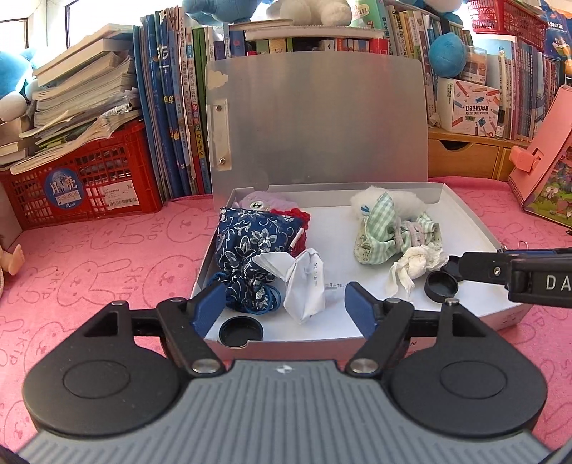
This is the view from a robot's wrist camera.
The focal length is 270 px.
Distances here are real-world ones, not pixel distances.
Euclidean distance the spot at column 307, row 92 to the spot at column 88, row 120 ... 11.7 inches
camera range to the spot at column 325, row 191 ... 13.3 inches
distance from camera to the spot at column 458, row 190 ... 15.0 inches
